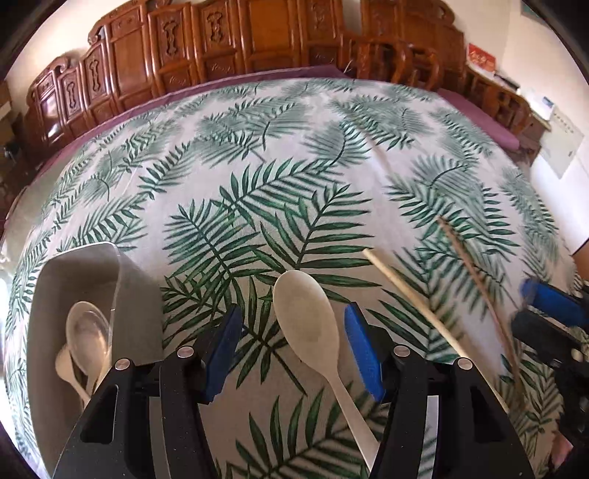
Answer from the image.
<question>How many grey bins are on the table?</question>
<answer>There is one grey bin on the table.</answer>
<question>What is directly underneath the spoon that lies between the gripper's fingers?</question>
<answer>A leaf-patterned tablecloth</answer>
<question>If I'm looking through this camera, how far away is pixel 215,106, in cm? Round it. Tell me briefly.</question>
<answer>The depth of pixel 215,106 is 32 cm.</answer>
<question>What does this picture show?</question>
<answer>A black gripper with blue fingertips reaches over a table with a leaf-patterned cloth, where a spoon and thin sticks lie near a grey bin holding more utensils, with carved wooden seating behind.</answer>
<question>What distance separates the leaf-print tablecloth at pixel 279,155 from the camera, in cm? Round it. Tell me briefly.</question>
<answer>The camera is separated from the leaf-print tablecloth at pixel 279,155 by 23 cm.</answer>
